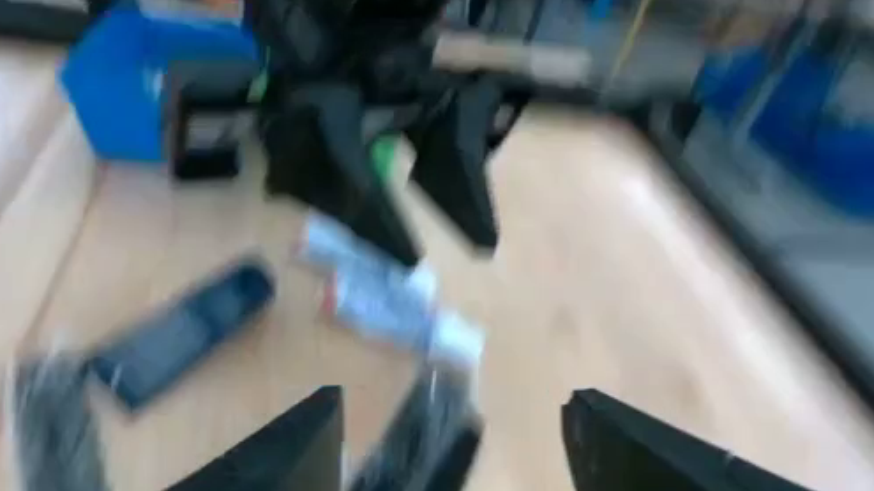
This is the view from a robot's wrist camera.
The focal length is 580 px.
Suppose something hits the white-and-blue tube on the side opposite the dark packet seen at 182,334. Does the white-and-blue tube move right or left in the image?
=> Left.
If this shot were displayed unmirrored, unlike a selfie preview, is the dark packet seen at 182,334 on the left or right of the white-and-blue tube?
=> Left.
